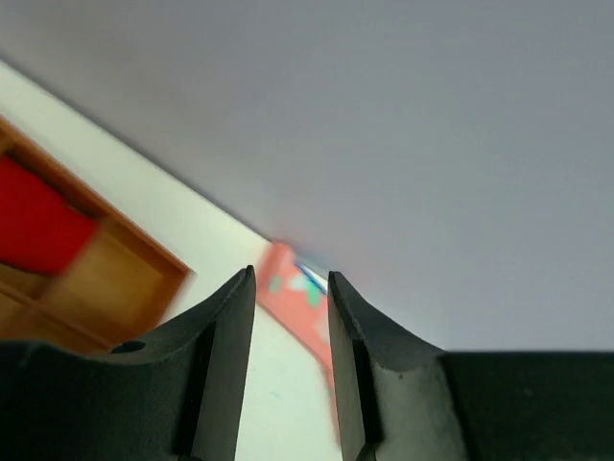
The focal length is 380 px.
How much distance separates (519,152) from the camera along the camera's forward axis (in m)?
0.253

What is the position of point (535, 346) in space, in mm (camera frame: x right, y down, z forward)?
(397, 195, 641)

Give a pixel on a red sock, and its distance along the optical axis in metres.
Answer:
(34, 226), 0.267 metres

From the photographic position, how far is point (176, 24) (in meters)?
0.234

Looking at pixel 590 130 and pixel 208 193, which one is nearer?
pixel 590 130

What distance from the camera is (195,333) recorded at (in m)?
0.083

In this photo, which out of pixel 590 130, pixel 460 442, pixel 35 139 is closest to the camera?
pixel 460 442

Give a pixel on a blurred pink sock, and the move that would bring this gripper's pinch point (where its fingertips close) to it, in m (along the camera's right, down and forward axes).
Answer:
[299, 300], offset (-0.002, 0.074, 0.366)

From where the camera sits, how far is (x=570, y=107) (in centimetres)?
21.2

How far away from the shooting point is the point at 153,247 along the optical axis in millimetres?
328

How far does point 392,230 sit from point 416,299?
21.7 cm

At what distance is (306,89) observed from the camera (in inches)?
10.06

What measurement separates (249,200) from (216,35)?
0.681 feet

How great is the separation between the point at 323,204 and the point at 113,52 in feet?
0.731

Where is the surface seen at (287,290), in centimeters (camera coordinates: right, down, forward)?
(-2.4, 7.6, 49.9)

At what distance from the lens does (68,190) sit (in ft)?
0.941

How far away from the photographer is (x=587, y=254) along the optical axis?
34.1 centimetres

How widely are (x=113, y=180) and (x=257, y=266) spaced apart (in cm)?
19.8

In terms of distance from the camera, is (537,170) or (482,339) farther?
(482,339)
